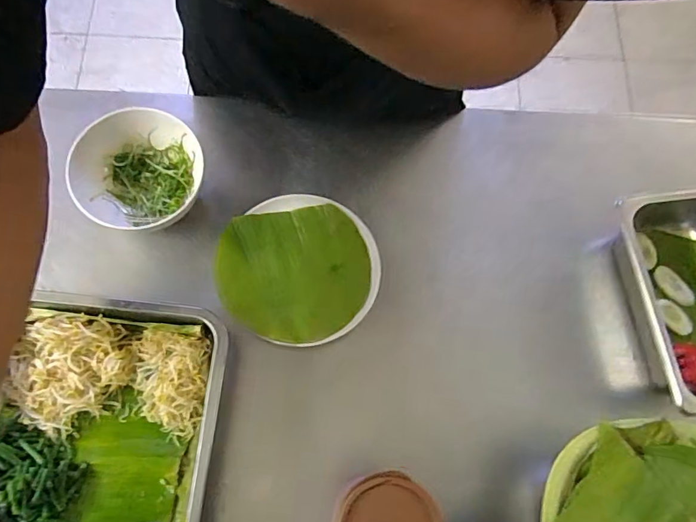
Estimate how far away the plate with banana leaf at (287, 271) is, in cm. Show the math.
Edges: (213, 271), (381, 271)
Real size ~ 21.4 cm
Apparent size = 381 - 213 = 168 px
Focal length ~ 460 px
Depth = focal length * real size / apparent size = 460 * 21.4 / 168 = 58.6 cm
